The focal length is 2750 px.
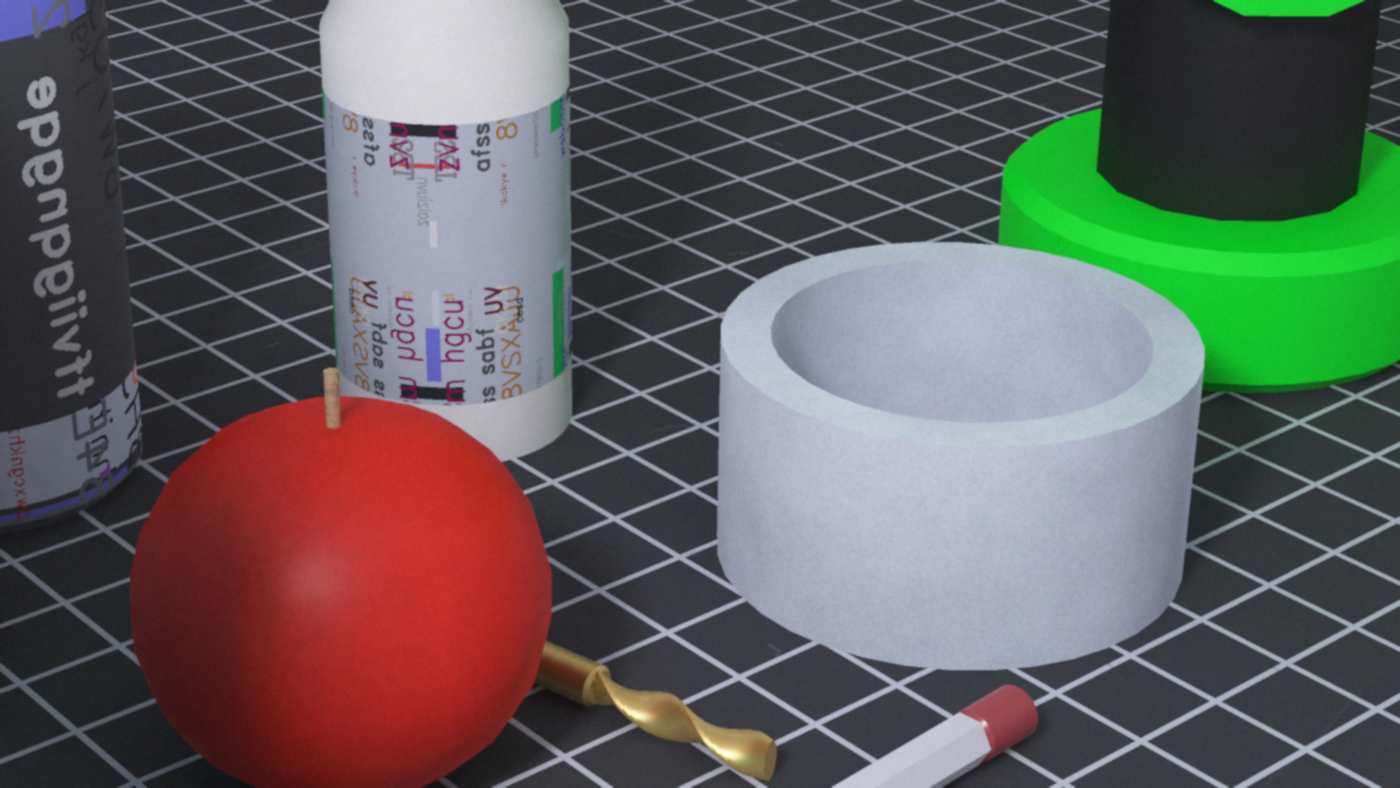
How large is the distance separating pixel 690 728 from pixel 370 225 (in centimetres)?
14.3

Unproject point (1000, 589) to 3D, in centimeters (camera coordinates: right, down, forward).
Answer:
(5.7, 3.7, 51.7)

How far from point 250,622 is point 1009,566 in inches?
5.84

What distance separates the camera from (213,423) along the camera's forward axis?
61.4 cm

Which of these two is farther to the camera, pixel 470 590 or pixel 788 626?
pixel 788 626

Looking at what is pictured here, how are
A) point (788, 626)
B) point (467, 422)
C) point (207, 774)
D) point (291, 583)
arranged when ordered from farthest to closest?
point (467, 422), point (788, 626), point (207, 774), point (291, 583)

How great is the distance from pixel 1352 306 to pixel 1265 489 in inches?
2.32

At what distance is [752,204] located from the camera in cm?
73.3

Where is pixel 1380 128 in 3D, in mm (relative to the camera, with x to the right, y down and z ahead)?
(196, -77, 791)

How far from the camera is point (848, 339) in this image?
1.909 feet

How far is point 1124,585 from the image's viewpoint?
0.529 meters

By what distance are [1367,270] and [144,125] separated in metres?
0.351

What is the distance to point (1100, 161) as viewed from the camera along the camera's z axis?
2.165 ft

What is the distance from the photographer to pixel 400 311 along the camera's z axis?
58.2 centimetres

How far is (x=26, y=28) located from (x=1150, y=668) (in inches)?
9.73

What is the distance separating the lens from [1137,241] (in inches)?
24.65

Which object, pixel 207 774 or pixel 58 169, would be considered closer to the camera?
pixel 207 774

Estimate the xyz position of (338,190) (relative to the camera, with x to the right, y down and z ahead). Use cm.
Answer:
(-7.6, -4.3, 58.1)

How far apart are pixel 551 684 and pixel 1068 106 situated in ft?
1.152

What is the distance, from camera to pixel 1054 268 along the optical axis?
0.577 metres

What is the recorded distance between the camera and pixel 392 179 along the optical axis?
56.8 cm

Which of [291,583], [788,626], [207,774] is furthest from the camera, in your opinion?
[788,626]

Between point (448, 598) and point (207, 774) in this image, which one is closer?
point (448, 598)
